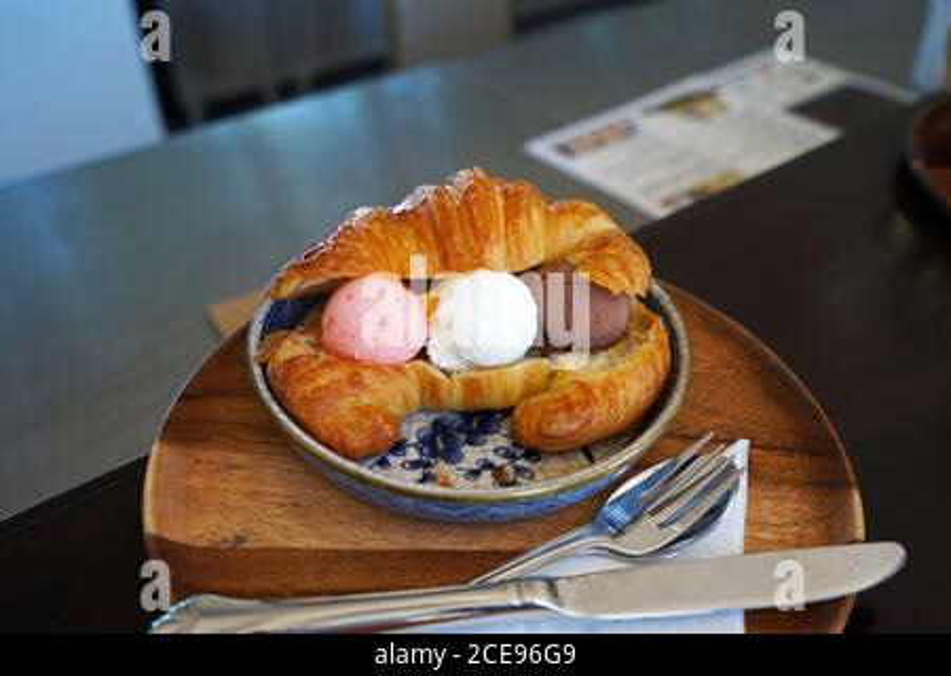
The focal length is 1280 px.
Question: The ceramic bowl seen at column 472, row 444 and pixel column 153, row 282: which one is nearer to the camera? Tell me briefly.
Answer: The ceramic bowl seen at column 472, row 444, it seems.

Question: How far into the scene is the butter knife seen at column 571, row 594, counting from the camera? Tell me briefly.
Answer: It's about 378 mm away.

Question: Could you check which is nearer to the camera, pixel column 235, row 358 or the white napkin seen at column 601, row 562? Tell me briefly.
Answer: Should be the white napkin seen at column 601, row 562.

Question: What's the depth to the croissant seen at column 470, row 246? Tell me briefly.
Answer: About 442 mm.

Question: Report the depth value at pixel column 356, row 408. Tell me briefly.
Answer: Close to 410 mm.

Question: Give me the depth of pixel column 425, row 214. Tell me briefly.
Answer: About 444 mm from the camera.

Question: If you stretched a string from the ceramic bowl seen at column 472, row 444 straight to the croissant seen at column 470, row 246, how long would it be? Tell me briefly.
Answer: Close to 68 mm.

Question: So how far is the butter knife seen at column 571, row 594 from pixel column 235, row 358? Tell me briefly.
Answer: roughly 165 mm

